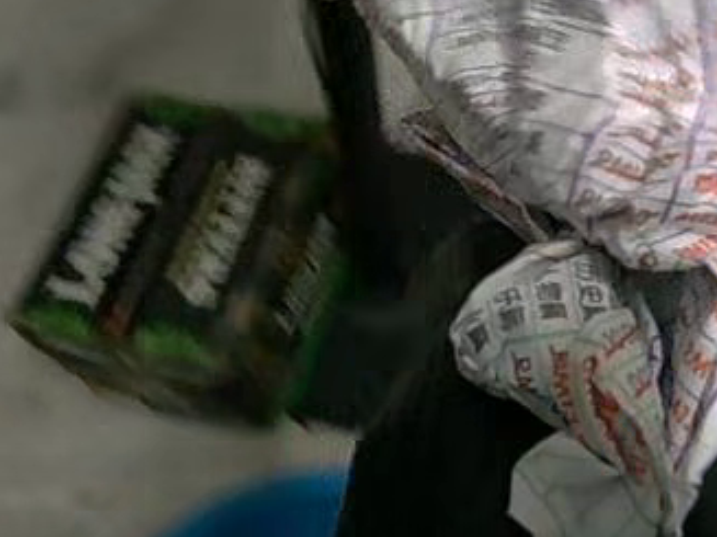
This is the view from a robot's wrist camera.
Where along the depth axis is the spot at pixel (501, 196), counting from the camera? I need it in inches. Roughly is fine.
3 in
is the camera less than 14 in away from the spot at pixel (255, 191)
no
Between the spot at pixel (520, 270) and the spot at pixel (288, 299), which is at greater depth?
the spot at pixel (288, 299)
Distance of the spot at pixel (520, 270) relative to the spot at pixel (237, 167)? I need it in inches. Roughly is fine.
27 in
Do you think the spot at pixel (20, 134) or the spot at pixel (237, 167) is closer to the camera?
the spot at pixel (237, 167)
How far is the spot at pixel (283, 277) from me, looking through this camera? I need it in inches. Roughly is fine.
28 in
